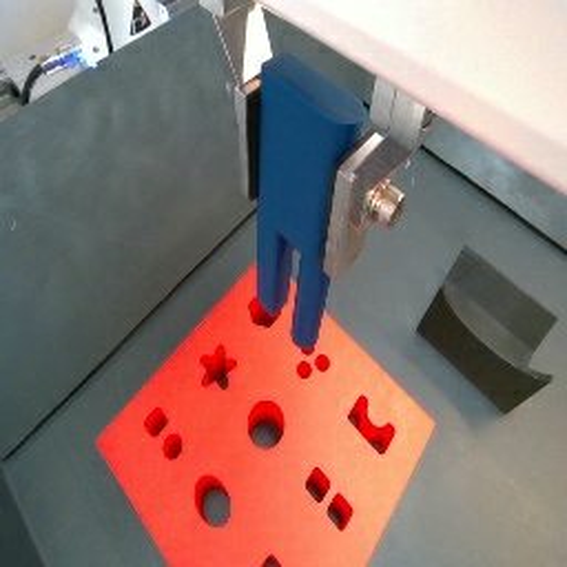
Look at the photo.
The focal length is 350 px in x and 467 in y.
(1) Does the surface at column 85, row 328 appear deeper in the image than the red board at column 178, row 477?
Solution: Yes
